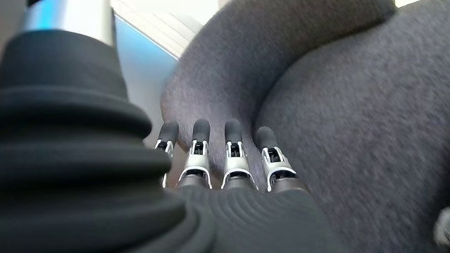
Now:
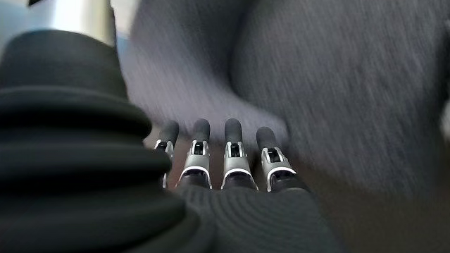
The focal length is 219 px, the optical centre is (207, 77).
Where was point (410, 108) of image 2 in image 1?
[409, 200]
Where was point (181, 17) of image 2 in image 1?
[226, 59]
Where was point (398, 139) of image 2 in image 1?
[391, 227]
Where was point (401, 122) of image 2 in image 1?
[398, 211]
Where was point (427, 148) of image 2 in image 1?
[417, 245]
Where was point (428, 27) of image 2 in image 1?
[441, 133]
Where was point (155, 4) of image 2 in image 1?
[209, 43]
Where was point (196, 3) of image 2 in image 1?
[242, 52]
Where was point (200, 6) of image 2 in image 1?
[245, 55]
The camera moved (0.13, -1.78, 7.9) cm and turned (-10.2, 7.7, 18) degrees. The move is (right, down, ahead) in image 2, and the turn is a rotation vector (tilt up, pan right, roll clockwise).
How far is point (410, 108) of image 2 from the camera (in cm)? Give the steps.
Match in image 1: (409, 200)
Lens distortion: too large to triangulate
Depth by eye ~ 31.6 cm
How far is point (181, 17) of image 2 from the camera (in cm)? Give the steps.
Match in image 1: (226, 59)
Lens distortion: small
Without the rotation = (226, 59) rotated by (10.2, -7.7, -18) degrees = (184, 19)
Shift in x = 184 - 181 = 3 px, too small to triangulate
Depth by eye ~ 81.5 cm
